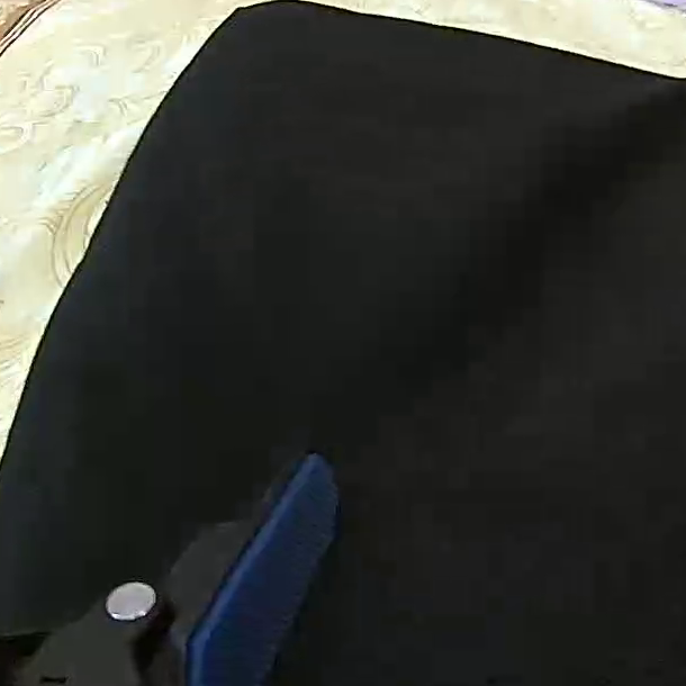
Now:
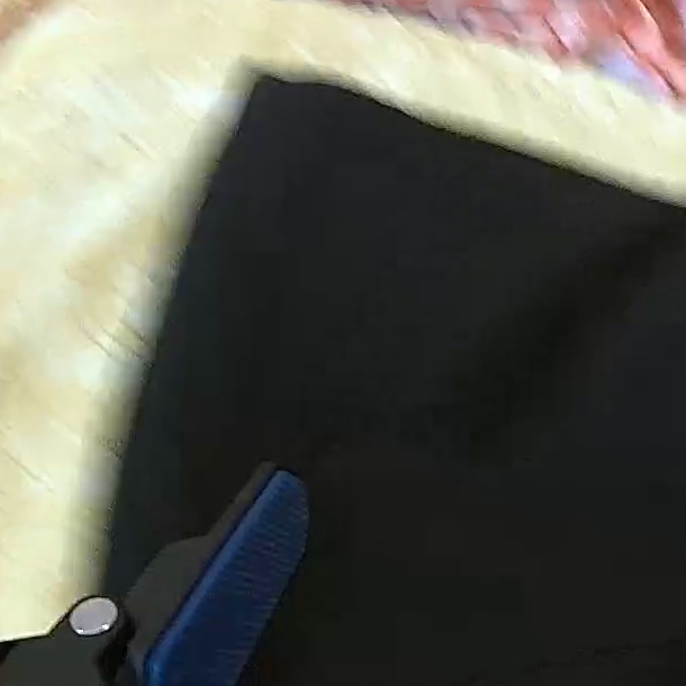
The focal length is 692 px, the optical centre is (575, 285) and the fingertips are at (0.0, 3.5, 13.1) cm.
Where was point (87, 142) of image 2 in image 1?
[76, 110]
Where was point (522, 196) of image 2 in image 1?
[510, 93]
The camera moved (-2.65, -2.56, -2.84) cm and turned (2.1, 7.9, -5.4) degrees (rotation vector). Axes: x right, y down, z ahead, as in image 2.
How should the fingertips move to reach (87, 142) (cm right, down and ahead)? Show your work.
Same point in image 1: (76, 110)
Lens distortion: too large to triangulate
Depth by eye ≈ 21.8 cm
Right of the camera ≈ -19.2 cm
Down from the camera ≈ -5.6 cm
Offset = (right, down, depth) - fingertips = (-19.2, -5.6, 21.8) - (0.0, 3.5, 13.1) = (-19.2, -9.1, 8.7) cm
Between the fingers? no
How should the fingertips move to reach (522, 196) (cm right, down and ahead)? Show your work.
Same point in image 1: (510, 93)
Lens distortion: small
Corrected for the turn = (510, 93) rotated by (-2.1, -7.9, 5.4) degrees = (431, 107)
Parallax in x = 431 - 522 = -91 px
Pixels from centre = 431 - 575 = -144 px
Depth = (focal length · move right - pixels from centre · move ahead) / parallax = (692 · (-2.65) - (-144) · (-2.84)) / (-91) = (-1833.8 - 408.96) / (-91) = -2242.76 / (-91) = 24.6 cm
Right of the camera = (x - centre x) · depth / focal length = (522 - 575) · 24.6 / 692 = -1.9 cm
Down from the camera = (y - centre y) · depth / focal length = (196 - 285) · 24.6 / 692 = -3.2 cm
Offset = (right, down, depth) - fingertips = (-1.9, -3.2, 24.6) - (0.0, 3.5, 13.1) = (-1.9, -6.7, 11.5) cm
Between the fingers? no
